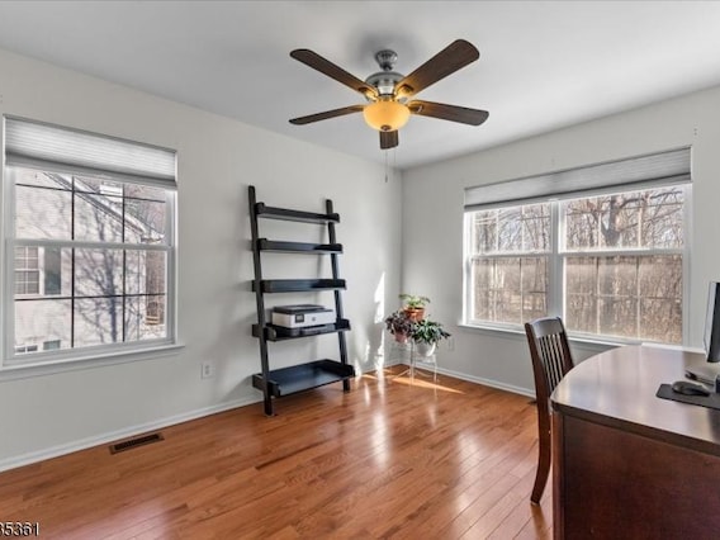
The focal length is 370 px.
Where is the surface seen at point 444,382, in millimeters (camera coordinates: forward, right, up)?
(3755, 870, -1151)

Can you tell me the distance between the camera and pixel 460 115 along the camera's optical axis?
6.87 ft

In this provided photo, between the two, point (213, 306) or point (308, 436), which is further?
point (213, 306)

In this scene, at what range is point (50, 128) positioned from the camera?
2.40 m

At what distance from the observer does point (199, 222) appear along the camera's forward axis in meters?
2.95

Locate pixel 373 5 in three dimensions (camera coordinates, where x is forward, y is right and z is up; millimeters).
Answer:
(1736, 65, 1242)

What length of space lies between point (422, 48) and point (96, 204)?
2.34m

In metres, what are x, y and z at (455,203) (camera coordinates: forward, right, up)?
(3.94, 1.04, 0.72)

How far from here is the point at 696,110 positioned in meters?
2.42

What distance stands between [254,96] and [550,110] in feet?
7.28

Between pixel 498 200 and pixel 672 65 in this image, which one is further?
pixel 498 200

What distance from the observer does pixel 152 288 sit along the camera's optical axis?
112 inches

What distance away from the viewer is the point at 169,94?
2697 mm

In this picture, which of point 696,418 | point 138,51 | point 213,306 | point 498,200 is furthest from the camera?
point 498,200

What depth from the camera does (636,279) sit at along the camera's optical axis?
2.77 meters

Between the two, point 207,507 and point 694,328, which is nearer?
point 207,507

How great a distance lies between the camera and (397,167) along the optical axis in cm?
439

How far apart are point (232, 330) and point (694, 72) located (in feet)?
12.1

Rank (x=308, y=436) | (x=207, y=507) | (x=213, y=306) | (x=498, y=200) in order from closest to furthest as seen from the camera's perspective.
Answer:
(x=207, y=507)
(x=308, y=436)
(x=213, y=306)
(x=498, y=200)

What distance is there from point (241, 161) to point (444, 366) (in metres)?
2.91

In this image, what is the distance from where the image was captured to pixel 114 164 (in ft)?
8.55

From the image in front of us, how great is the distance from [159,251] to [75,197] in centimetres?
60

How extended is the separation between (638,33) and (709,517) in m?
2.18
